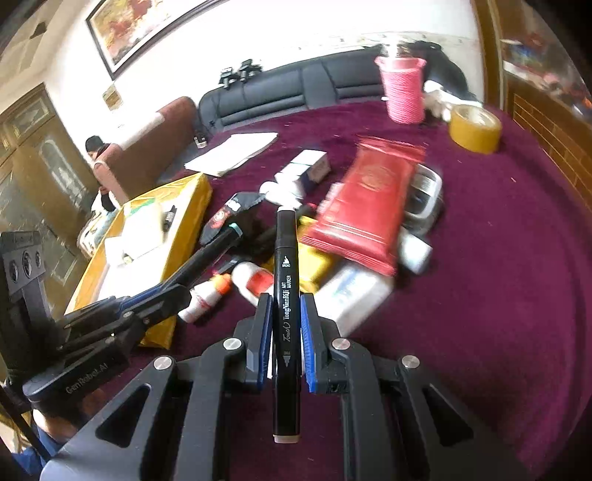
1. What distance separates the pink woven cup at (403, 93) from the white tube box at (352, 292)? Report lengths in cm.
37.8 cm.
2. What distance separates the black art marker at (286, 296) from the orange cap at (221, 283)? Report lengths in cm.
12.9 cm.
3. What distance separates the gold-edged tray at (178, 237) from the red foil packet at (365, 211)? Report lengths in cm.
22.4 cm.
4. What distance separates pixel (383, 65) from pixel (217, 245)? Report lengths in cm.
43.3 cm.
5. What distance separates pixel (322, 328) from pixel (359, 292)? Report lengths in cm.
9.4 cm.
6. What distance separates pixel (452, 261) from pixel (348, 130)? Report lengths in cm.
33.4 cm.
